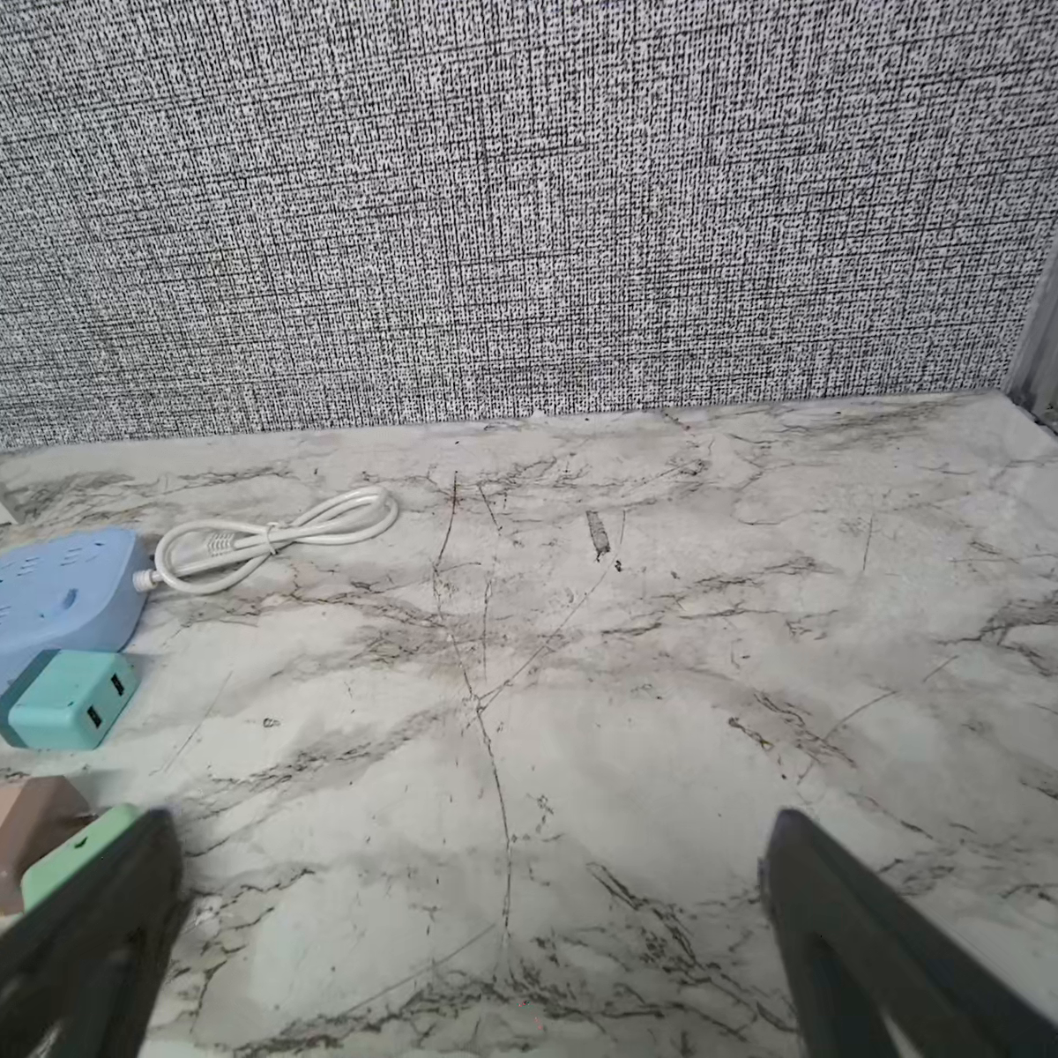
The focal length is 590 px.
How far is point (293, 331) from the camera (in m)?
0.527
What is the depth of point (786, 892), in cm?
9.0
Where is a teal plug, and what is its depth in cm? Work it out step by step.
Pixel: (64, 699)
Edges: (62, 748), (66, 650)
Size in pixels = sqrt((66 - 62)^2 + (748 - 650)^2) = 98 px
Real size: about 4.5 cm
Depth = focal length * real size / size in pixels = 590 * 4.5 / 98 = 27.1 cm
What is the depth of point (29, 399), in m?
0.597
